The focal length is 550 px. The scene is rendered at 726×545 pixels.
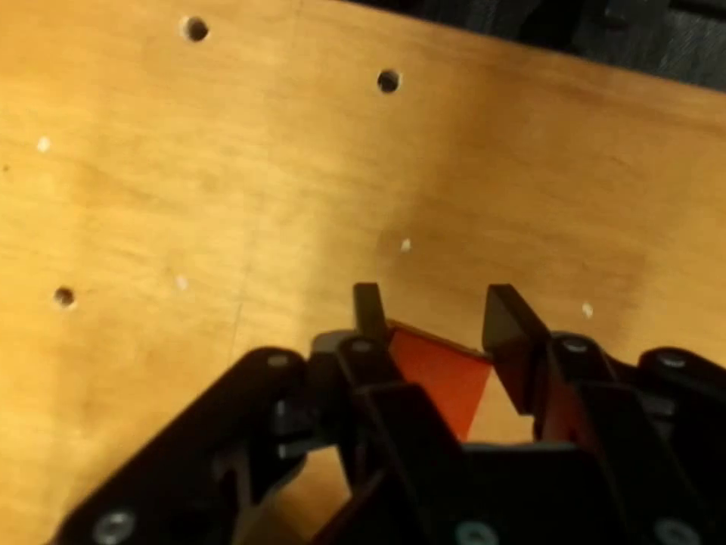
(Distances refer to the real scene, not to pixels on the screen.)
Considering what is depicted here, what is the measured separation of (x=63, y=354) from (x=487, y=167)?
0.21 metres

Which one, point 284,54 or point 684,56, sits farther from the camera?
point 684,56

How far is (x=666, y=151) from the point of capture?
22.8 cm

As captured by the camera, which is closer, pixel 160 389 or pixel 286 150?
pixel 286 150

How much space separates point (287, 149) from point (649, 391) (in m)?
0.16

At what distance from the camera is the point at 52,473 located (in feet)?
0.88

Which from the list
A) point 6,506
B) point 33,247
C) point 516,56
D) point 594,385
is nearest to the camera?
point 594,385

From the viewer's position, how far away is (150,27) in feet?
0.73

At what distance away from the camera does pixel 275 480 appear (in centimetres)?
11.5

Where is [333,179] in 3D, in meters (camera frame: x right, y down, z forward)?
(-0.013, -0.039, 0.234)

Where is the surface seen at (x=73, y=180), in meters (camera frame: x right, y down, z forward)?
(-0.126, -0.040, 0.237)

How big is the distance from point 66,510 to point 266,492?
0.720 feet

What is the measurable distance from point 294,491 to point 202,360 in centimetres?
7.8

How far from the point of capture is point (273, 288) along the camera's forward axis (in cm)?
24.5

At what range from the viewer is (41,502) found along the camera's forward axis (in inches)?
10.74

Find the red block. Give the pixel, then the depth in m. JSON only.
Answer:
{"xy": [442, 379], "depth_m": 0.157}

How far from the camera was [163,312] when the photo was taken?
0.25 m

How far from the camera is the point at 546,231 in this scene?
0.775ft
